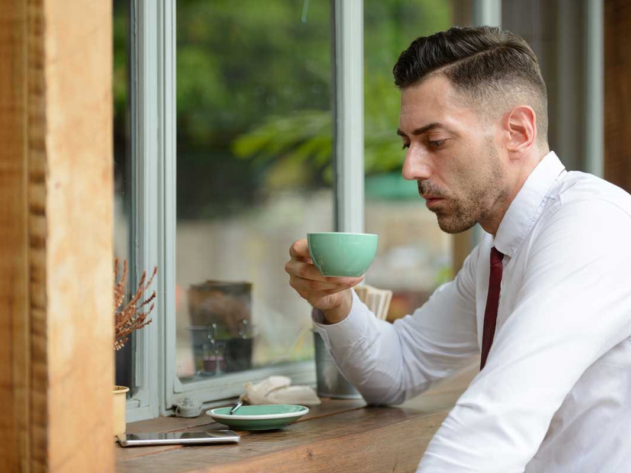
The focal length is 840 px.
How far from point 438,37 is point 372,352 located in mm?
646

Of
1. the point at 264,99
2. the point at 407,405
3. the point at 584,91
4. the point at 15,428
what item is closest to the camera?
the point at 15,428

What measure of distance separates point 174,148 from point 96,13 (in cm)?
69

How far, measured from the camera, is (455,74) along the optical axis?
1.53 m

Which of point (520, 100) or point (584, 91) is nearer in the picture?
point (520, 100)

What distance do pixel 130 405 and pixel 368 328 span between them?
0.50m

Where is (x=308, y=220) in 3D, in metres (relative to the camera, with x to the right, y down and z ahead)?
(-0.04, -0.10, 5.16)

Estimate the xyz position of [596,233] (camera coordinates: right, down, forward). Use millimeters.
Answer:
(426, -5, 1274)

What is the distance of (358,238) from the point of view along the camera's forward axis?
1.39 metres

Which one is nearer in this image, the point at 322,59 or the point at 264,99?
the point at 322,59

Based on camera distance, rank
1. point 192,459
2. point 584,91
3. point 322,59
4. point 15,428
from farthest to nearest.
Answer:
1. point 322,59
2. point 584,91
3. point 192,459
4. point 15,428

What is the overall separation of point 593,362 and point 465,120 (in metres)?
0.48

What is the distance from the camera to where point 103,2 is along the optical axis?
1027 mm

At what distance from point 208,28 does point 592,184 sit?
13.5 ft

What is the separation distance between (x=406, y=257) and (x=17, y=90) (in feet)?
12.2

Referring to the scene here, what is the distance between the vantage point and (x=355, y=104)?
6.94 feet

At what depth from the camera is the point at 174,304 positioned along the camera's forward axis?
1.70m

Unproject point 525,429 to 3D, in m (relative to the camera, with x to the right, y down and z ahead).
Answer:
(0.29, 0.26, 1.15)

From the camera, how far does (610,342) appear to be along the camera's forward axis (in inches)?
49.5

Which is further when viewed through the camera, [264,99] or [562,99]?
[264,99]

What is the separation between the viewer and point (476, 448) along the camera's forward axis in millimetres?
1135

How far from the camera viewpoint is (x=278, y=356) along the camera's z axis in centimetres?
219

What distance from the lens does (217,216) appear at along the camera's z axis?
5370 millimetres
